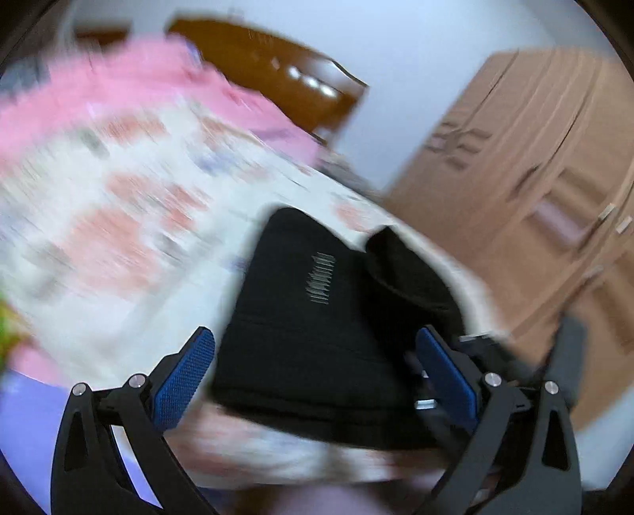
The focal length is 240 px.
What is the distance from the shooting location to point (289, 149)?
1.06 metres

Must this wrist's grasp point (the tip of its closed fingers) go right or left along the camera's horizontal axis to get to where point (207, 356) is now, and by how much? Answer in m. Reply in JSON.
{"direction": "left", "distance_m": 0.051}

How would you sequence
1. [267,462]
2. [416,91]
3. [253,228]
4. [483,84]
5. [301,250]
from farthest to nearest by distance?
[416,91]
[483,84]
[253,228]
[301,250]
[267,462]

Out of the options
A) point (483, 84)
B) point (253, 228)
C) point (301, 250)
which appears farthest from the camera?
point (483, 84)

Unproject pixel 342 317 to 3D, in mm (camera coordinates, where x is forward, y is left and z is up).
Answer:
(213, -24, -50)

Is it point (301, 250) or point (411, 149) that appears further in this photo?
point (411, 149)

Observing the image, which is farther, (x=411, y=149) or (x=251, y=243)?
(x=411, y=149)

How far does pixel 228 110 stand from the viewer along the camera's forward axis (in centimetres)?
81.2

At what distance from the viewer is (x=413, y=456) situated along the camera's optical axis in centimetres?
16.8

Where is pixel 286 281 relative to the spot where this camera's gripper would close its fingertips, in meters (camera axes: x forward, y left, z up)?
(0.080, 0.025, 0.017)

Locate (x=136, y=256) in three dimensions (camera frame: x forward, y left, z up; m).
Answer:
(0.166, 0.151, 0.004)

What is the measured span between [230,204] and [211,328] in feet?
0.58

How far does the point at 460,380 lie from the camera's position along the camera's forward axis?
0.219 feet

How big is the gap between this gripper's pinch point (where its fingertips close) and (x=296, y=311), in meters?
0.07

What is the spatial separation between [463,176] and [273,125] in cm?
102.1

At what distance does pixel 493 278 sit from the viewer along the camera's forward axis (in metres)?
0.72

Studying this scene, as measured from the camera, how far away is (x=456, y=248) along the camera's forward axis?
96.1 cm

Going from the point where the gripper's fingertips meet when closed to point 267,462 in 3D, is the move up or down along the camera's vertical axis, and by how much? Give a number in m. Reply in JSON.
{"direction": "down", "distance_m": 0.102}

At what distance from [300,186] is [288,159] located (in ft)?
0.42

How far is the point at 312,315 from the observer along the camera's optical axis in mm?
200

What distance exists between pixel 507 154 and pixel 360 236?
101.5 cm

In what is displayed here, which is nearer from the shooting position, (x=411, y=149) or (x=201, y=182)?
(x=201, y=182)

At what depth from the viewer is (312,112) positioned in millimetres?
1465

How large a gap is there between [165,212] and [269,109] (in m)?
1.26

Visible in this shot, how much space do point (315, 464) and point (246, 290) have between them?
0.15 meters

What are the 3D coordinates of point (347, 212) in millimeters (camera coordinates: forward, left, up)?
(479, -63, 97)

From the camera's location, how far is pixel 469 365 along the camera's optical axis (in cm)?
7.3
